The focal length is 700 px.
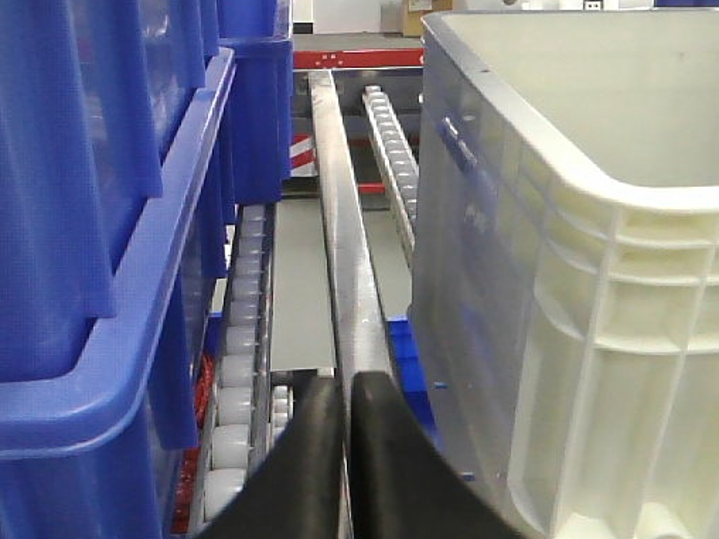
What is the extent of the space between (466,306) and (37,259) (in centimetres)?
22.0

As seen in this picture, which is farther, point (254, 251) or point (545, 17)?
point (254, 251)

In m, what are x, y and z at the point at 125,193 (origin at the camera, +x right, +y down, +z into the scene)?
(-0.101, -0.033, 0.298)

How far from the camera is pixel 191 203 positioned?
341mm

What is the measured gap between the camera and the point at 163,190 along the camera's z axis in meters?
0.33

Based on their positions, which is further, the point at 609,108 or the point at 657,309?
the point at 609,108

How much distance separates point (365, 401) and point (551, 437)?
16.6cm

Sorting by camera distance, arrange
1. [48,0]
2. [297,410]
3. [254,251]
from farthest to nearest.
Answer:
[254,251] → [48,0] → [297,410]

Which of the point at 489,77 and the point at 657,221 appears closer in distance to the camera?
the point at 657,221

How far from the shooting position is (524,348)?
25.8cm

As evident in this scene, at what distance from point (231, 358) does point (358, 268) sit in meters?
0.13

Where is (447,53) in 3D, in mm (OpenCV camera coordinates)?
(46, -113, 360)

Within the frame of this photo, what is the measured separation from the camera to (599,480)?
250 millimetres

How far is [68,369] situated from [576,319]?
0.16 m

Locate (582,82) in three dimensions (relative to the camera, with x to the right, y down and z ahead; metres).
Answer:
(0.145, -0.121, 0.453)

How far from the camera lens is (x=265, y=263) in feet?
2.08

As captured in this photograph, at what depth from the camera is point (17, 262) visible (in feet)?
0.63

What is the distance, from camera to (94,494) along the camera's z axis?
0.23 metres

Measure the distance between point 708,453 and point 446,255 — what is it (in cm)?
18.6

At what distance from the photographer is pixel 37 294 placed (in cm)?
20.0

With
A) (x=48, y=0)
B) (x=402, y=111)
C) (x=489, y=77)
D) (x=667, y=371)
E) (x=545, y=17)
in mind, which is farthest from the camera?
(x=402, y=111)

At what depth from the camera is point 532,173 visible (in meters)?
0.24
